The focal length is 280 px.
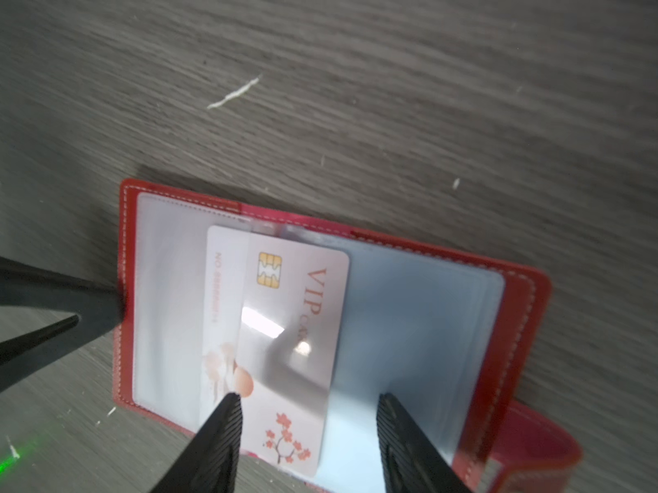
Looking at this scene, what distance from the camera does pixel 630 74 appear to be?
0.229ft

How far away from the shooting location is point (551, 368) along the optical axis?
3.40 inches

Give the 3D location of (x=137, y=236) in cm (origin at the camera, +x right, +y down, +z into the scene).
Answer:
(-8.0, -0.4, 11.2)

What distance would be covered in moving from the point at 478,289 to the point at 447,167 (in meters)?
0.035

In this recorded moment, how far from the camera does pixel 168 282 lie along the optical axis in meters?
0.112

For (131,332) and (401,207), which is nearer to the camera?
(401,207)

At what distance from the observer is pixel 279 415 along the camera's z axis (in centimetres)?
10.5

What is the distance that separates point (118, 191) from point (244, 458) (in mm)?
129

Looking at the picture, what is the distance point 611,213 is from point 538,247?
18 millimetres

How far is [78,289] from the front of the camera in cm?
10.3

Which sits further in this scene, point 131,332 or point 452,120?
point 131,332

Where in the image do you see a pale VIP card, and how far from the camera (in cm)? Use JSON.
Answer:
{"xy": [295, 323], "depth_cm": 9.8}

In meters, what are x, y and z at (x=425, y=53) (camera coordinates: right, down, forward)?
(0.027, -0.051, 0.080)

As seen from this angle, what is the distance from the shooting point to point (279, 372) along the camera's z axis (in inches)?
4.02

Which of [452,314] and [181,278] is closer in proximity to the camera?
[452,314]

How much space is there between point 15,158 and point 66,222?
0.142 ft

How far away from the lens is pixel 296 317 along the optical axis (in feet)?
0.319

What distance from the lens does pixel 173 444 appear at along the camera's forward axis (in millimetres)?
141
